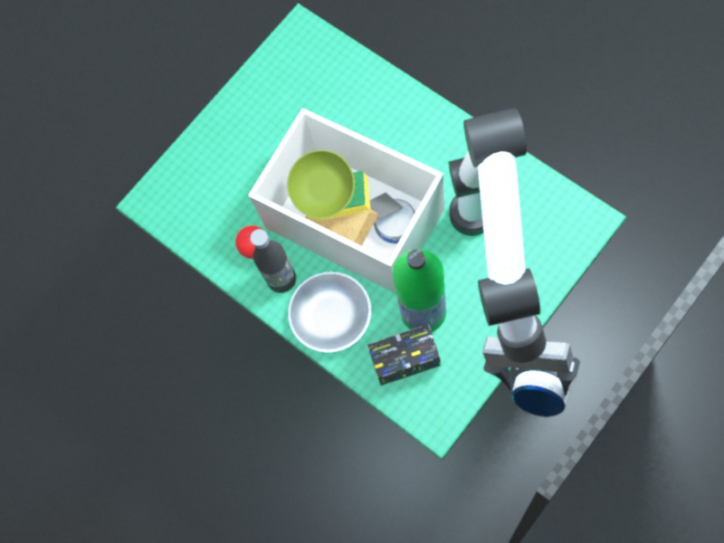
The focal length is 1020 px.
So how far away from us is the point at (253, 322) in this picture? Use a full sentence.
From the lens, the point at (253, 322) is about 273 cm away.
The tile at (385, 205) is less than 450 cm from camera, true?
yep
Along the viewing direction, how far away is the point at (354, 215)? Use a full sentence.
Along the camera's viewing axis, the point at (354, 215) is 194 cm out.
